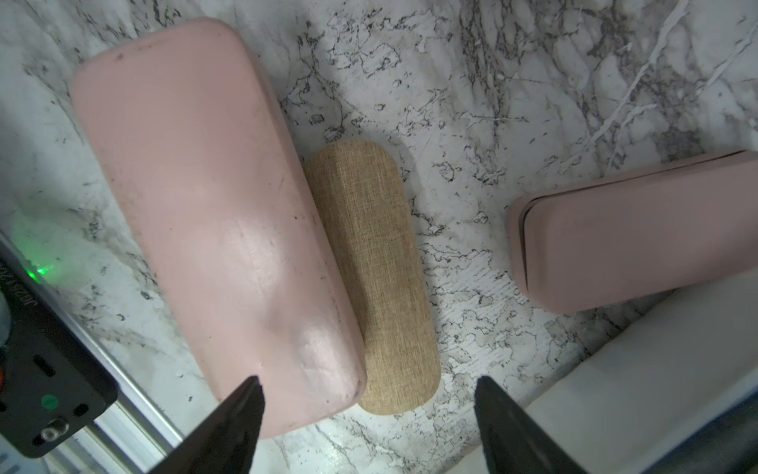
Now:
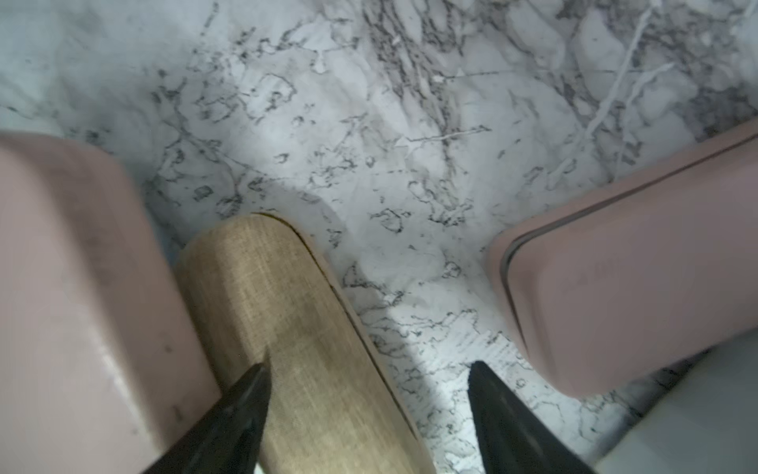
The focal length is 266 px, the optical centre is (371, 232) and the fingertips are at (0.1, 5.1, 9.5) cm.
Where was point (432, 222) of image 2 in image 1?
[475, 179]
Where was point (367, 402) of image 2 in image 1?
[420, 287]
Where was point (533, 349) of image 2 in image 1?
[532, 274]
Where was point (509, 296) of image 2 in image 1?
[522, 237]
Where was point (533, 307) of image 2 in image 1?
[541, 243]
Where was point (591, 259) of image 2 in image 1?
[585, 216]
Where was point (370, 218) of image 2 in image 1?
[432, 166]
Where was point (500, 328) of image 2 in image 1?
[506, 268]
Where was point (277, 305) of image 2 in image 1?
[384, 205]
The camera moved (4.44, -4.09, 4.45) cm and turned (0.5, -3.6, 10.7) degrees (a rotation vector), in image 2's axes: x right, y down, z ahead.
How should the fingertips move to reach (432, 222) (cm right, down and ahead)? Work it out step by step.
Match in image 1: (475, 179)
Lens distortion: small
Corrected for the turn = (475, 179) rotated by (-0.5, 3.6, -10.7) degrees = (483, 160)
Parallax in y = 160 - 222 = -62 px
Pixels from centre = 160 - 232 = -72 px
Depth = (focal length * move down - pixels from centre * move ahead) / parallax = (266 * (-4.09) - (-72) * 4.45) / (-62) = (-1087.94 - (-320.4)) / (-62) = -767.54 / (-62) = 12.4 cm
Right of the camera = (x - centre x) * depth / focal length = (432 - 371) * 12.4 / 266 = 2.8 cm
Down from the camera = (y - centre y) * depth / focal length = (222 - 232) * 12.4 / 266 = -0.5 cm
Offset = (right, down, depth) - fingertips = (2.8, -0.5, 12.4) - (0.1, 5.1, 9.5) = (2.7, -5.6, 2.9) cm
Is that point where the fingertips would close? no
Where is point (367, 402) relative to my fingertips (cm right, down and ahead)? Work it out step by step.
Match in image 1: (420, 287)
Lens distortion: small
Corrected for the turn = (420, 287) rotated by (-0.5, 3.6, -10.7) degrees = (447, 278)
Parallax in y = 278 - 402 = -124 px
Pixels from centre = 278 - 232 = 46 px
Depth = (focal length * move down - pixels from centre * move ahead) / parallax = (266 * (-4.09) - 46 * 4.45) / (-124) = (-1087.94 - 204.7) / (-124) = -1292.64 / (-124) = 10.4 cm
Right of the camera ~ -0.2 cm
Down from the camera ~ 6.2 cm
Offset = (right, down, depth) - fingertips = (-0.2, 6.2, 10.4) - (0.1, 5.1, 9.5) = (-0.3, 1.1, 0.9) cm
Is that point where the fingertips would close? maybe
